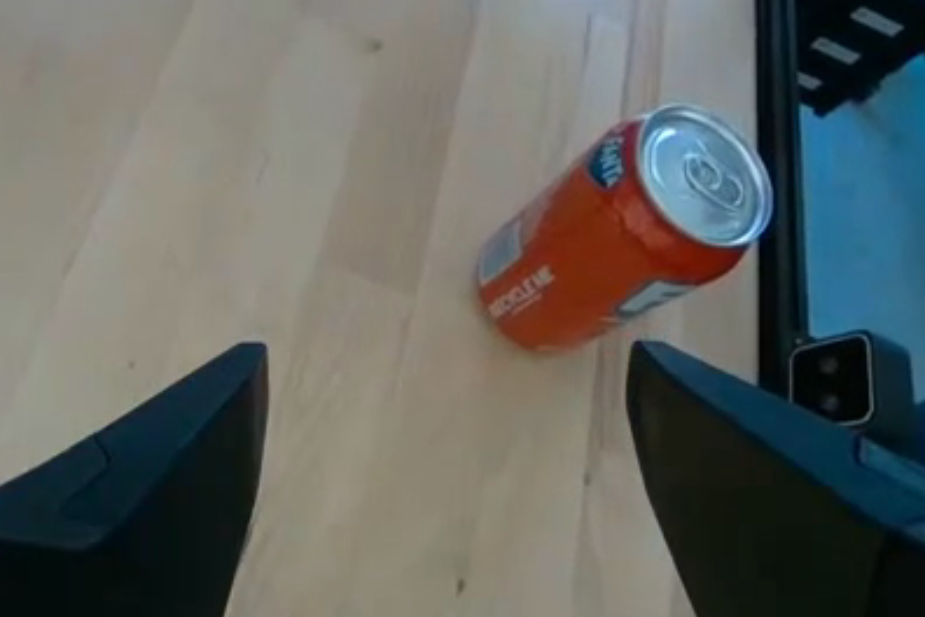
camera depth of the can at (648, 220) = 9.9 in.
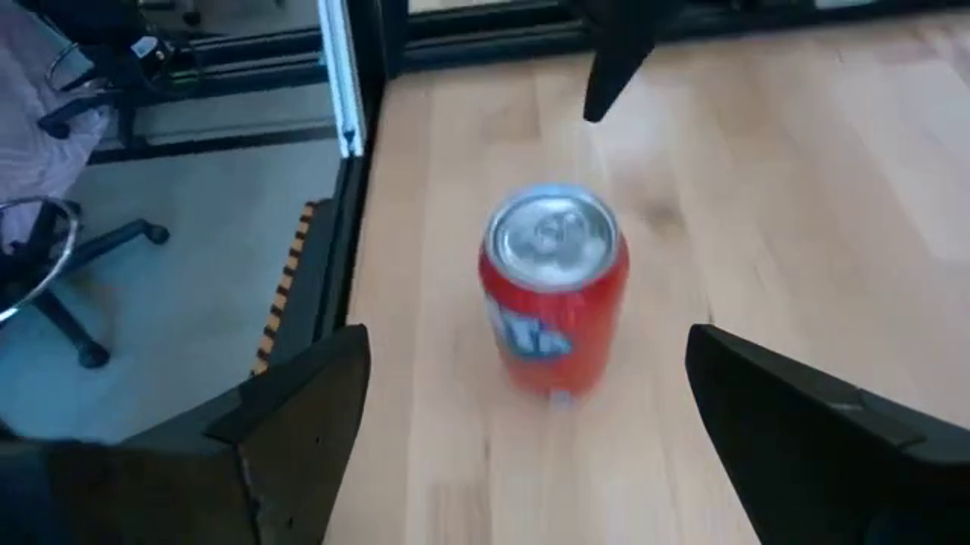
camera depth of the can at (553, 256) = 8.0 in.
